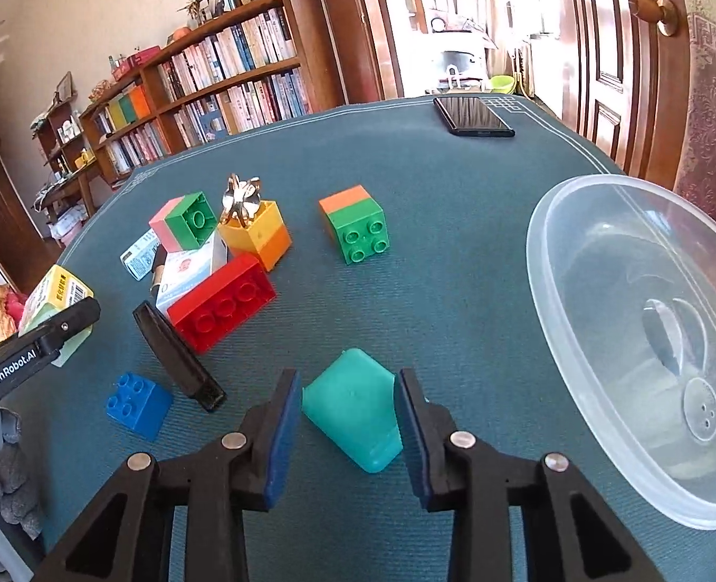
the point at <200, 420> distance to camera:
15 centimetres.
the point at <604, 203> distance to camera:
17 centimetres.
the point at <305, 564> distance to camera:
10 centimetres.
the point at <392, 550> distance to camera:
10 centimetres.
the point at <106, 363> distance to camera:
19 centimetres.
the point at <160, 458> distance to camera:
14 centimetres.
